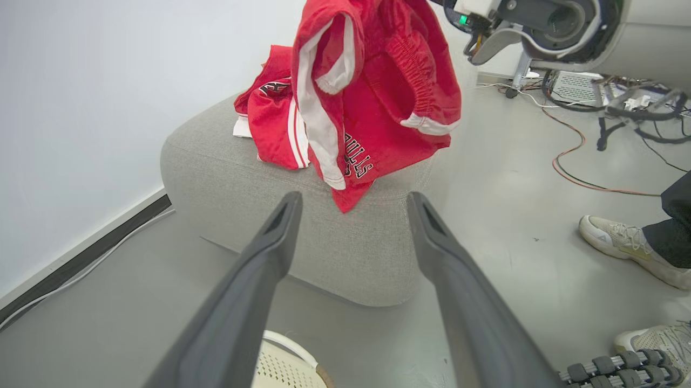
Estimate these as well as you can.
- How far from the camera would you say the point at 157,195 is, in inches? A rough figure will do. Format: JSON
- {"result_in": 30}
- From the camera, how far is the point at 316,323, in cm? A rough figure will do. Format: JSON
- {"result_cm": 54}
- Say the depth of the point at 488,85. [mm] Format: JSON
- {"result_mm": 1659}
